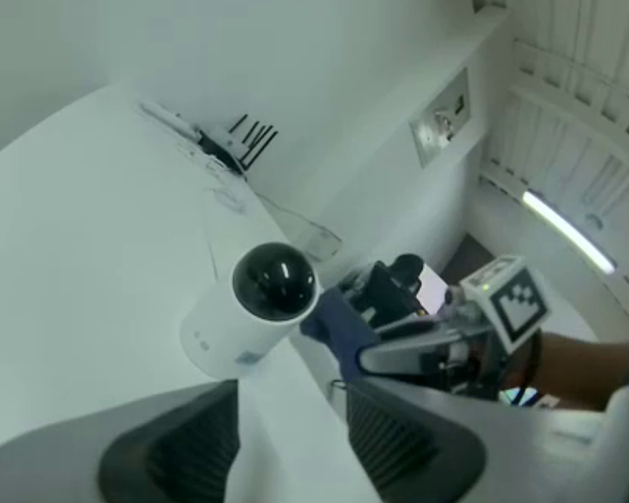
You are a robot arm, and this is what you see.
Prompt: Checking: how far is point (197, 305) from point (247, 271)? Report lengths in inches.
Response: About 2.3 inches

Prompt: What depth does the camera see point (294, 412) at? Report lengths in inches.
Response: About 7.5 inches

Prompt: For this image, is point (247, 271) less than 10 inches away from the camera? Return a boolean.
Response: True

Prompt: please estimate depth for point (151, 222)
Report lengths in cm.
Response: About 24.9 centimeters

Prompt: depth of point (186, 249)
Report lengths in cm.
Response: About 26.8 centimeters

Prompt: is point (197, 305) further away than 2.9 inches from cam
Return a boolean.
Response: True

